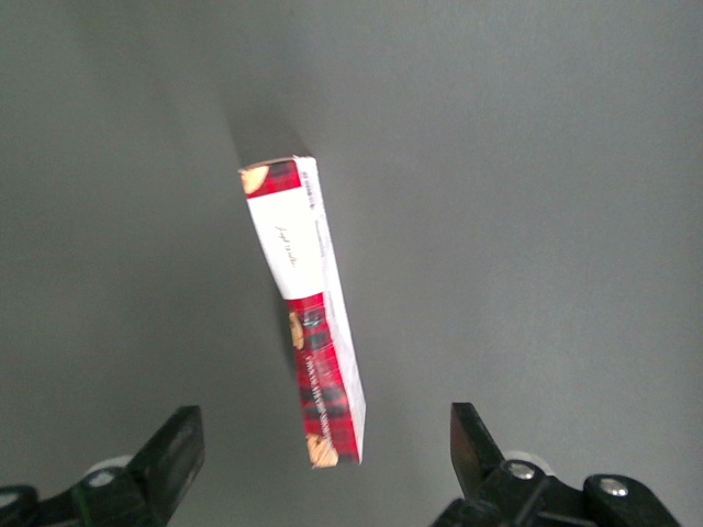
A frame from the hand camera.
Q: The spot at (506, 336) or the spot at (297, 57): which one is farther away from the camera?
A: The spot at (506, 336)
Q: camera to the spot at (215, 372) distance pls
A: 44.1cm
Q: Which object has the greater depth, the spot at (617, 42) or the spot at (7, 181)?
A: The spot at (7, 181)
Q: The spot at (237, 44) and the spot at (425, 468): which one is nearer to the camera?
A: The spot at (237, 44)
